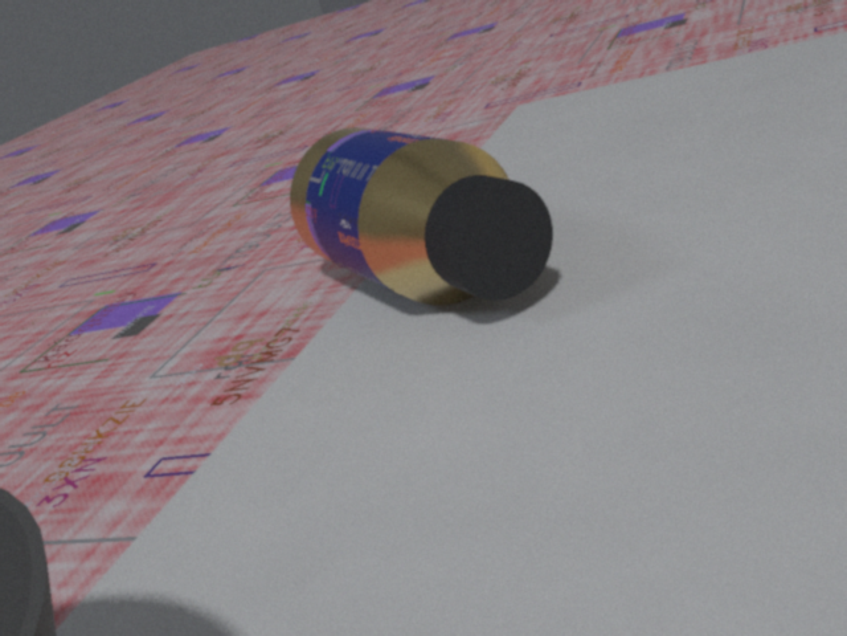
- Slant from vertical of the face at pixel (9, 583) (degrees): 22
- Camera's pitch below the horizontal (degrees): 22
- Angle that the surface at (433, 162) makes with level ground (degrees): 27
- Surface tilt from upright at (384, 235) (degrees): 15
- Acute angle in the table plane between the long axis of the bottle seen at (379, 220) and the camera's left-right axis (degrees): 62
